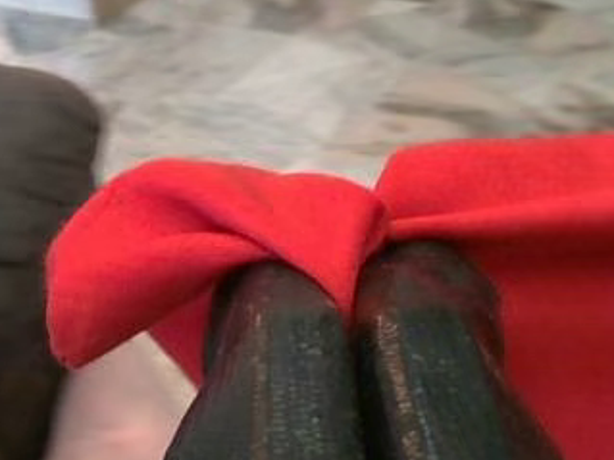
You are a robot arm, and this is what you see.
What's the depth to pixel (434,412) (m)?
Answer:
0.06
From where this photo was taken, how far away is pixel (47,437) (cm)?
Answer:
63
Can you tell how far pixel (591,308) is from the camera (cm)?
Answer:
10
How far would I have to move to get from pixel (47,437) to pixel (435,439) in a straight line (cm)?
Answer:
63
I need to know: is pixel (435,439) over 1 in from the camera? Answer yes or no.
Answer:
Yes.
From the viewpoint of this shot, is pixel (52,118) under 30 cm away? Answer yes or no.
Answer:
No.
